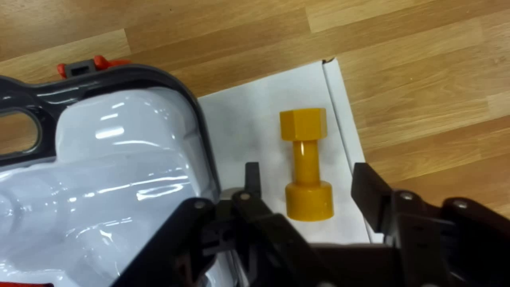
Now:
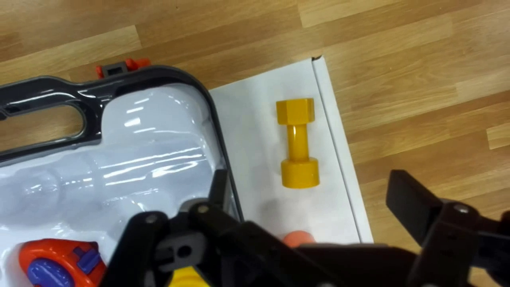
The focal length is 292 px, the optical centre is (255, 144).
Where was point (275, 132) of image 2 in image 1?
[279, 149]
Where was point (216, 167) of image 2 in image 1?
[203, 193]
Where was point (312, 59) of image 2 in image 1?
[323, 62]
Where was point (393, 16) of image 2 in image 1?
[413, 20]
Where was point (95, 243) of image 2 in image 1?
[51, 285]
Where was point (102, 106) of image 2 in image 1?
[59, 113]
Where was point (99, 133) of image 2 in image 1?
[54, 148]
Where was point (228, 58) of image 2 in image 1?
[227, 66]
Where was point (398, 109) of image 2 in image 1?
[420, 125]
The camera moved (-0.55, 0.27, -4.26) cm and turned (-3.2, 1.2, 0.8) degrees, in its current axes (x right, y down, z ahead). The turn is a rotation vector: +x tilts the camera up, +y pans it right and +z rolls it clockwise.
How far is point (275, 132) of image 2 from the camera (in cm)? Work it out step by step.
Match in image 1: (279, 149)
Lens distortion: small
Without the rotation = (279, 149) rotated by (3.2, -1.2, -0.8) degrees = (273, 132)
Parallax in x = 273 - 275 = -2 px, too small to triangulate
Estimated depth ≈ 23.1 cm
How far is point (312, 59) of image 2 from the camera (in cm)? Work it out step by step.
Match in image 1: (323, 62)
Lens distortion: small
Without the rotation = (323, 62) rotated by (3.2, -1.2, -0.8) degrees = (316, 44)
Parallax in y = 44 - 59 = -15 px
Pixels from centre = 44 - 144 = -100 px
Depth = (focal length * move down - pixels from centre * move ahead) / parallax = (292 * 0.27 - (-100) * (-4.26)) / (-15) = (78.84 - 426) / (-15) = -347.16 / (-15) = 23.1 cm
